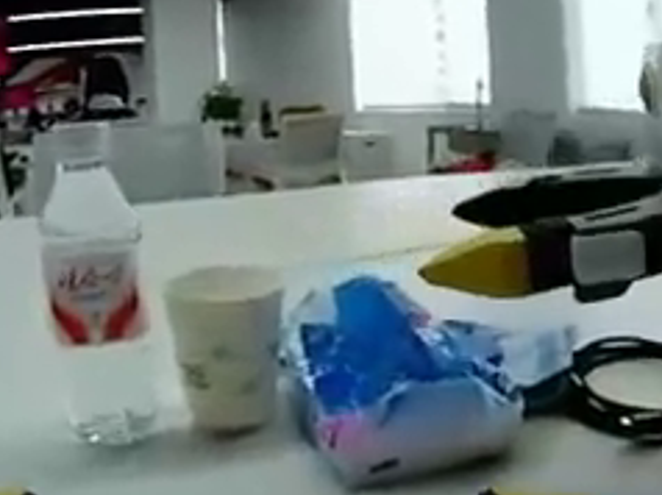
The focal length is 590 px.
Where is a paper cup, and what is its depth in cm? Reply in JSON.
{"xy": [223, 310], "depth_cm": 30.1}
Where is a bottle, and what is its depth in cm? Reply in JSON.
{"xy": [90, 226], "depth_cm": 28.7}
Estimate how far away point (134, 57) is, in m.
5.706
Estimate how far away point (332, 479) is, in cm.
27.6
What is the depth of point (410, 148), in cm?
398.5
